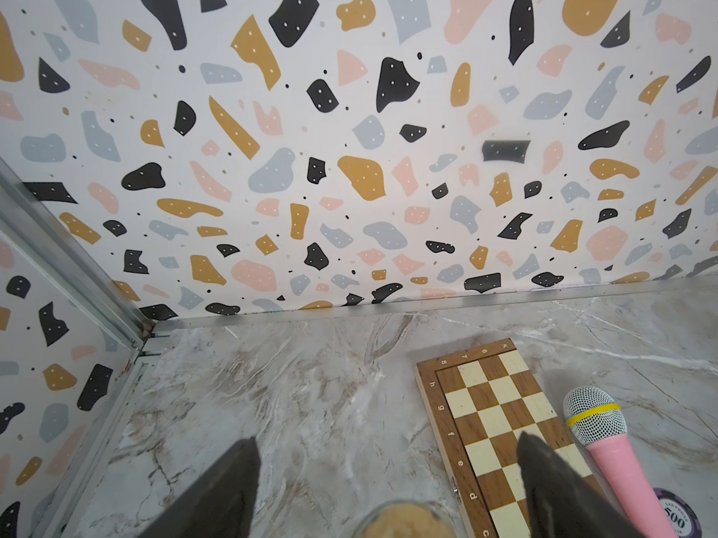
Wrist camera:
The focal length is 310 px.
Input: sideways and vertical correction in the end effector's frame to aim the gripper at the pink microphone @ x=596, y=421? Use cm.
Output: right: 19.5 centimetres, then down: 15.8 centimetres
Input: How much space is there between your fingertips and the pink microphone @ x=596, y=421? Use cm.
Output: 28.8 centimetres
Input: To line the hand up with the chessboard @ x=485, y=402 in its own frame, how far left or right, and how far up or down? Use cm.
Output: right: 10.1 centimetres, then down: 16.9 centimetres
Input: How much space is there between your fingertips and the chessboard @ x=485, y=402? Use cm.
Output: 26.1 centimetres
